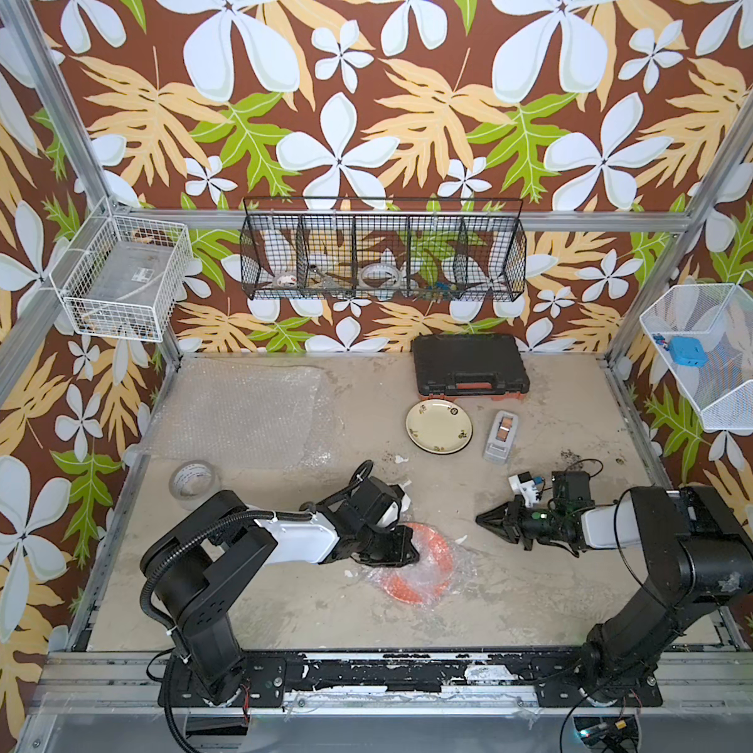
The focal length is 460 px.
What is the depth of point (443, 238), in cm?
96.6
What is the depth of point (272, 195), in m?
0.923
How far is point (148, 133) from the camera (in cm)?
83.3
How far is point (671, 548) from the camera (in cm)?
49.1
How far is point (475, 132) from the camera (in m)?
0.829
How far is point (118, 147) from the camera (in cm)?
85.4
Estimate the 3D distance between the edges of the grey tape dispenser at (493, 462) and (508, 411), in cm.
12.3
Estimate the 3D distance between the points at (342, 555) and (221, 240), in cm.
71.8
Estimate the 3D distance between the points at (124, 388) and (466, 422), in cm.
78.4
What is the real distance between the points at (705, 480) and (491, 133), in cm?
79.2
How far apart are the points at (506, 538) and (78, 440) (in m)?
0.835
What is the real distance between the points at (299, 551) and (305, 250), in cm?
66.0
